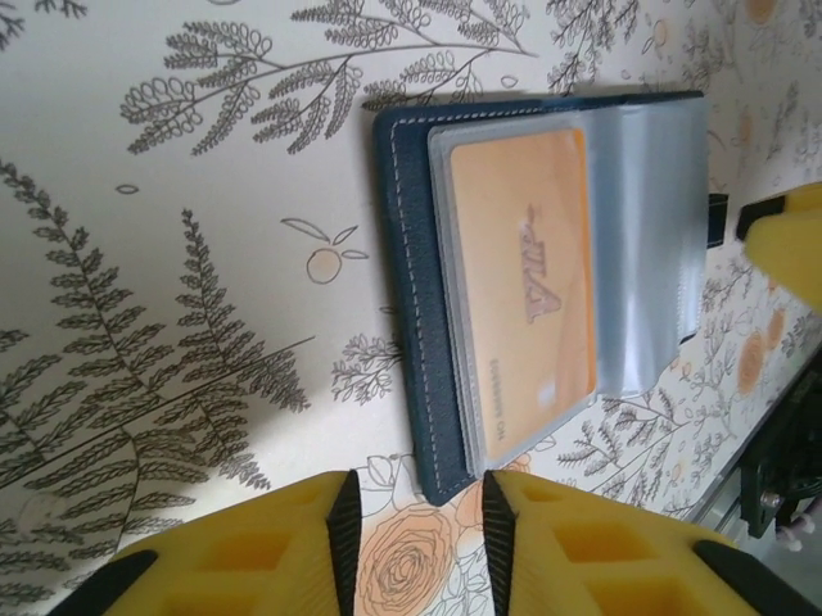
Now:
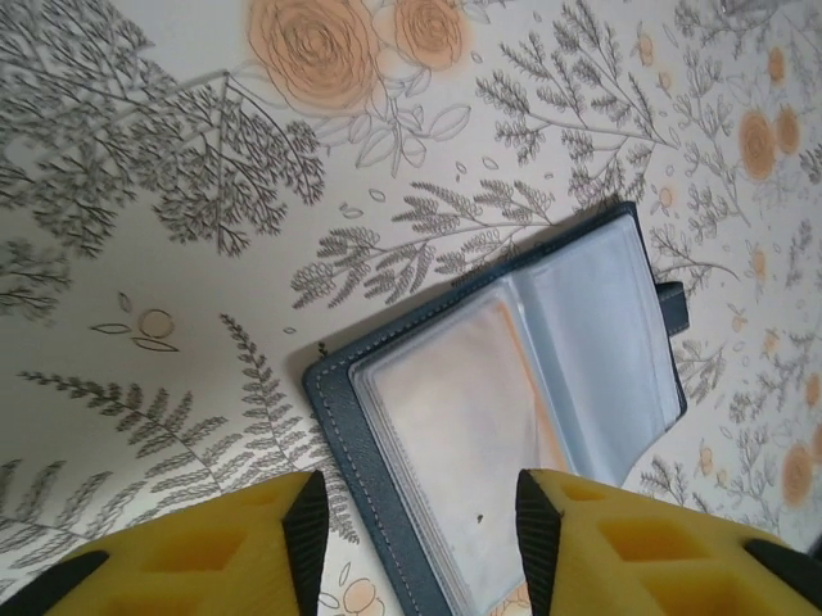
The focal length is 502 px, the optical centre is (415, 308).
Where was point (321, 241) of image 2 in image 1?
[170, 38]
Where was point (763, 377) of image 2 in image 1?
[734, 262]
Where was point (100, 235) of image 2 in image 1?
out of view
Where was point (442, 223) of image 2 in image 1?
[372, 31]
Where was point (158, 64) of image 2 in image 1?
out of view
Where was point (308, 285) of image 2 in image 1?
[154, 112]
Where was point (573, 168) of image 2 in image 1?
out of view
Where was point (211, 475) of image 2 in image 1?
[9, 420]
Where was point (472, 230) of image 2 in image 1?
[416, 47]
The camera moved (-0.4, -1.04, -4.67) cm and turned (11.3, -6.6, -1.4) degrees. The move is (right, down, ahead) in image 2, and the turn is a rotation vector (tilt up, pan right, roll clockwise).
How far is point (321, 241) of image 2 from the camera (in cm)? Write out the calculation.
In image 1: (170, 38)
Lens distortion: small
Corrected for the turn = (170, 38) rotated by (-11.3, 6.6, 1.4) degrees = (259, 159)
Parallax in y = 159 - 241 = -82 px
Pixels from centre = 159 - 308 = -149 px
Depth = (focal length * move down - pixels from centre * move ahead) / parallax = (502 * (-1.04) - (-149) * (-4.67)) / (-82) = (-522.08 - 695.83) / (-82) = -1217.91 / (-82) = 14.9 cm
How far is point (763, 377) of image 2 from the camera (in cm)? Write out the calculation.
In image 1: (734, 262)
Lens distortion: small
Corrected for the turn = (734, 262) rotated by (-11.3, 6.6, 1.4) degrees = (823, 371)
Parallax in x = 823 - 763 = 60 px
Pixels from centre = 823 - 415 = 408 px
Depth = (focal length * move right - pixels from centre * move ahead) / parallax = (502 * (-0.4) - 408 * (-4.67)) / 60 = (-200.8 - (-1905.36)) / 60 = 1704.56 / 60 = 28.4 cm
